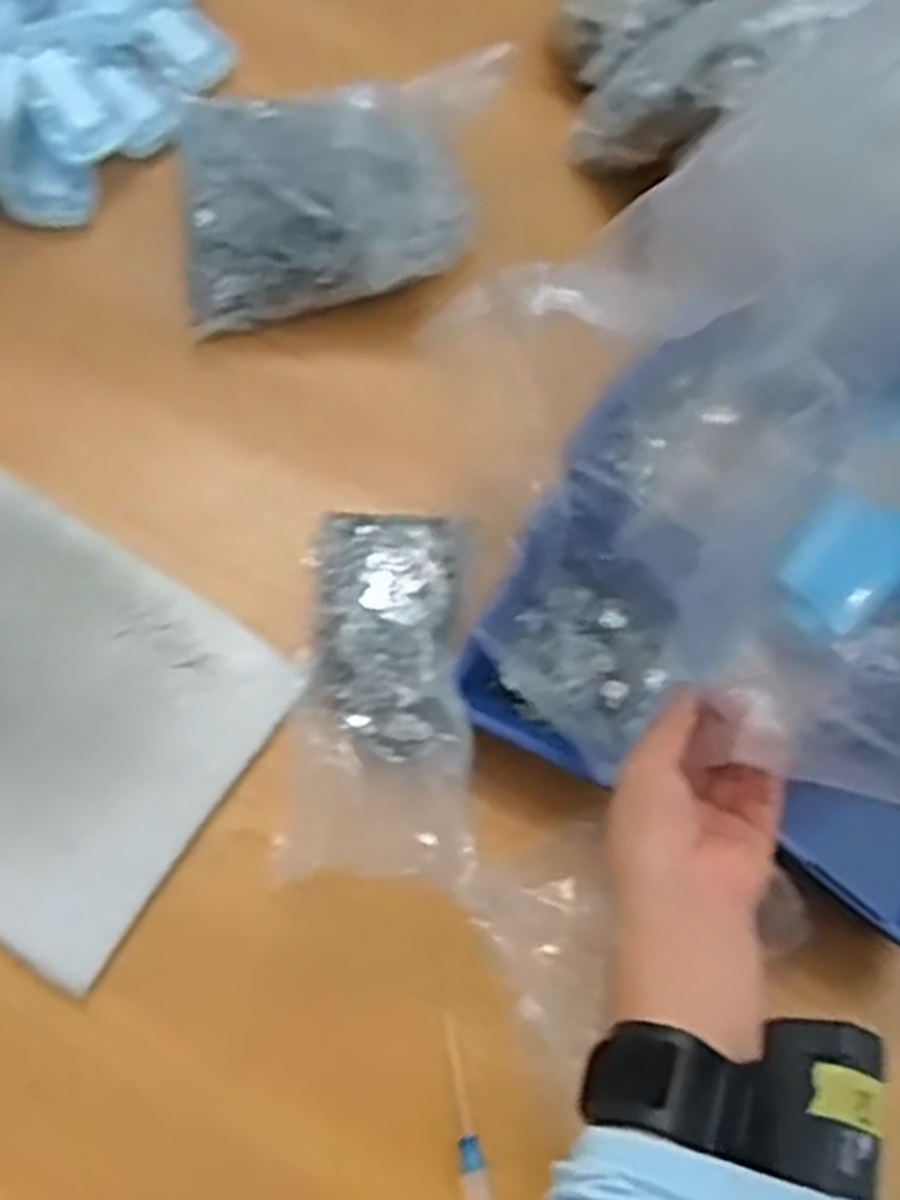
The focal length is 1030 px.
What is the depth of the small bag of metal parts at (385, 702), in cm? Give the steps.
Endpoints: (397, 516), (372, 877)
Real size ≈ 18.7 cm
Size in the image = sqrt((397 - 372)^2 + (877 - 516)^2) = 362 px
Distance = focal length * real size / size in the image = 1030 * 18.7 / 362 = 53.2 cm
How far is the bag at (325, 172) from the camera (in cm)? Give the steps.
Endpoints: (177, 147), (502, 86)
Real size ≈ 20.6 cm
Size in the image = sqrt((502 - 177)^2 + (147 - 86)^2) = 331 px
Distance = focal length * real size / size in the image = 1030 * 20.6 / 331 = 64.1 cm
